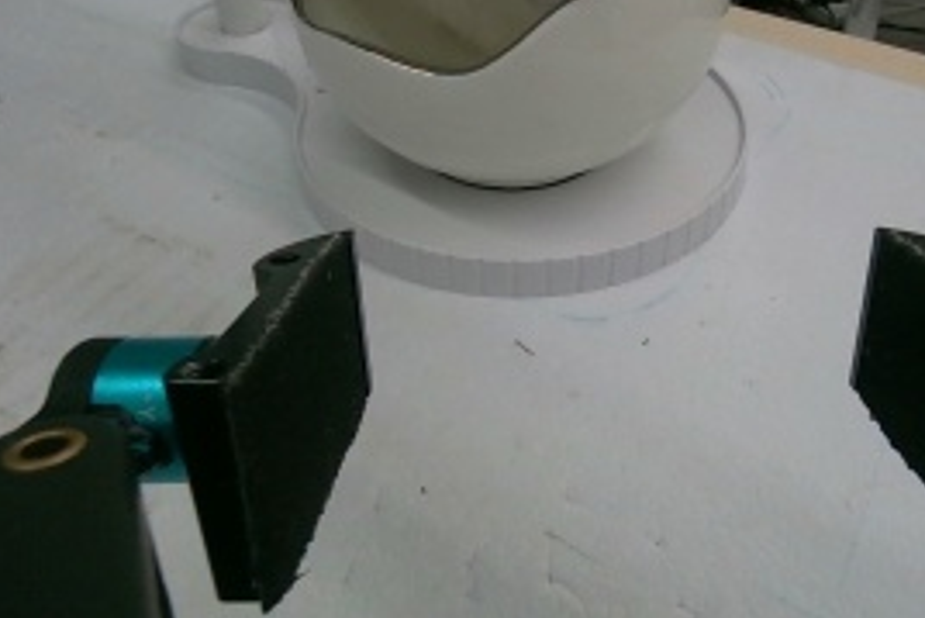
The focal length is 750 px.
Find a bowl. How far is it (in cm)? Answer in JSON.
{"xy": [457, 70], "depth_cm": 19.0}
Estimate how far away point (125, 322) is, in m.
0.22
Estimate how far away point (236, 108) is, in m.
0.30
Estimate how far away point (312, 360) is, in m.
0.10
